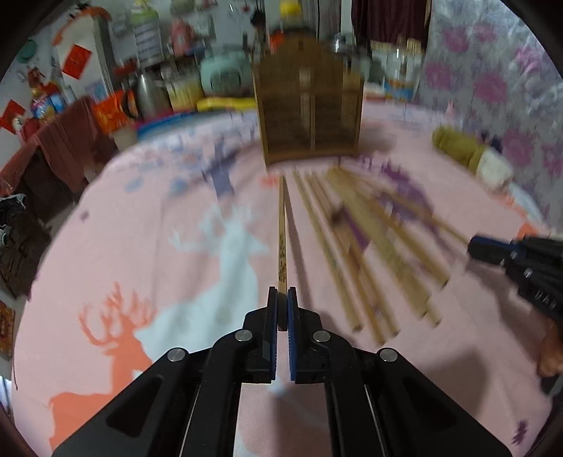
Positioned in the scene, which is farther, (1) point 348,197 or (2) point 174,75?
(2) point 174,75

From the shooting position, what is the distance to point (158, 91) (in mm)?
633

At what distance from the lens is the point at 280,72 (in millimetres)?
243

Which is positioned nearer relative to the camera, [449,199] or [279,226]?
[279,226]

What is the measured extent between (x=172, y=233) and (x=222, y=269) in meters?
0.08

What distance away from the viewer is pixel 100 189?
310 millimetres

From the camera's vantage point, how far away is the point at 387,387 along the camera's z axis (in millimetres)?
49

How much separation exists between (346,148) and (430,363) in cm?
28.8

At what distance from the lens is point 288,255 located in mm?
183

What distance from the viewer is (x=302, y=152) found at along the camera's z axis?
11.22 inches

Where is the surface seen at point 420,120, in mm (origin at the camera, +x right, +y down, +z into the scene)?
(413, -357, 477)

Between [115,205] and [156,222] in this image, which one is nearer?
[156,222]

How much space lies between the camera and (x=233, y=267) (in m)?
0.18

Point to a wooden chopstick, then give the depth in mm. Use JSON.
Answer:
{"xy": [282, 229], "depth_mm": 201}

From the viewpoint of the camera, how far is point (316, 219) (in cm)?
21.1

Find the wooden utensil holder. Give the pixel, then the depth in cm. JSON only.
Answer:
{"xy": [310, 109], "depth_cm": 24.3}

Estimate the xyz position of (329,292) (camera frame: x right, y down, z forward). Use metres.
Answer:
(0.035, 0.040, 0.157)

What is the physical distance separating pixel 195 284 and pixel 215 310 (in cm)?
3.2

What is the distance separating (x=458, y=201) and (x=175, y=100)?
3.242 ft
